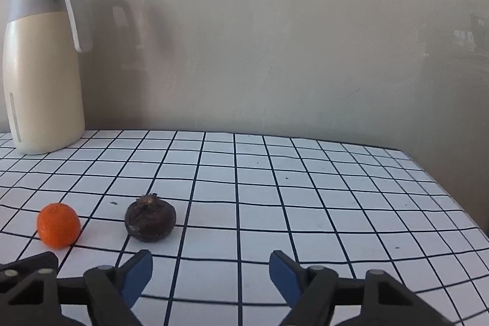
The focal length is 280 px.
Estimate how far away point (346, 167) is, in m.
0.369
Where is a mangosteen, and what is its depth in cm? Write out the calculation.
Position in the image: (150, 220)
Endpoints: (129, 204), (169, 234)
Apparent size = √((169 - 129)² + (234 - 204)²) = 50 px
Actual size ≈ 4.3 cm
Distance from the camera = focal length · actual size / apparent size = 280 · 4.3 / 50 = 24.1 cm
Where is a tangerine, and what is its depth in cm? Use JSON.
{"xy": [57, 224], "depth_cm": 20.0}
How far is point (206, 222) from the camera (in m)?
0.256
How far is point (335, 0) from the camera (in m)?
0.351
